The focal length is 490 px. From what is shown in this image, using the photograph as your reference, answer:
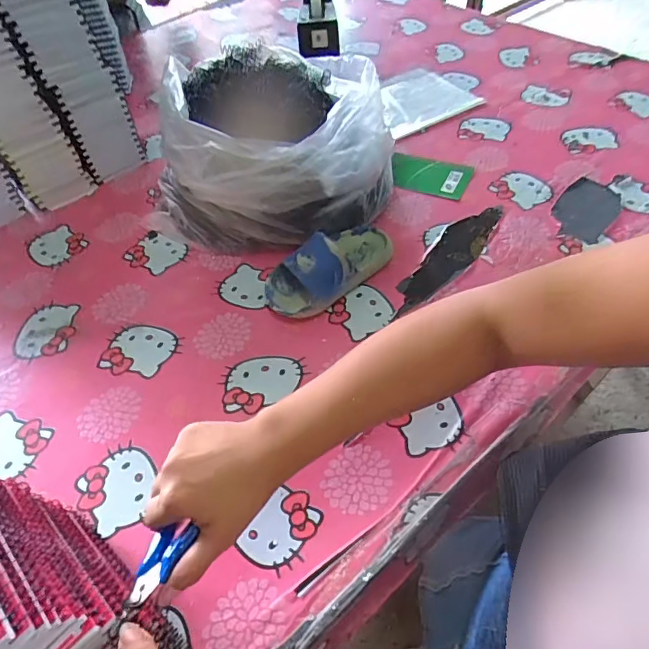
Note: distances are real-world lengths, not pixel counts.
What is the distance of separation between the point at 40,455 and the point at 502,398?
1.569 feet

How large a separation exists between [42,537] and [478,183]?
26.22 inches

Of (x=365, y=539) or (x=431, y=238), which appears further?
(x=431, y=238)

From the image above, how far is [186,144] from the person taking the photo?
572 millimetres

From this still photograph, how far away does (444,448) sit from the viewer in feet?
1.547

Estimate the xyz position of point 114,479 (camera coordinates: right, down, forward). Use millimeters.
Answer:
(-207, 152, 481)

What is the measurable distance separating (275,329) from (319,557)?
25.7 cm

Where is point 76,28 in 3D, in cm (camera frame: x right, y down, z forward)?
(-33.7, -40.3, 66.6)

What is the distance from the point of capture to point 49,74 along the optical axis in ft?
2.213

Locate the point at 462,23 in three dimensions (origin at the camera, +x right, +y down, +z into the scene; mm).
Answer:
(292, -638, 1034)

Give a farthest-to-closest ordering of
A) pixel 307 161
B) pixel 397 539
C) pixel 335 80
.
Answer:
1. pixel 335 80
2. pixel 307 161
3. pixel 397 539

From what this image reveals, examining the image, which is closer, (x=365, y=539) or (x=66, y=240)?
(x=365, y=539)

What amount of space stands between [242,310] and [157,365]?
11.8 cm

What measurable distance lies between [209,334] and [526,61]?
796mm

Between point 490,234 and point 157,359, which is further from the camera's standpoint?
point 490,234

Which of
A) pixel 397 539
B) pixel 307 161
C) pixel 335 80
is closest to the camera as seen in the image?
pixel 397 539

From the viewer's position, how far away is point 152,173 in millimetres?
788

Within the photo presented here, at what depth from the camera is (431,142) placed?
79.5cm

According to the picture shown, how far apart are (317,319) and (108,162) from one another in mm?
471

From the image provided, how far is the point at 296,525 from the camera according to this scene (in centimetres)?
43.9

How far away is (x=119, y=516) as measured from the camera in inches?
18.01

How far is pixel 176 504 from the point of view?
1.078 ft

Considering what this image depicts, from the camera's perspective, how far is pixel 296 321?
0.578m
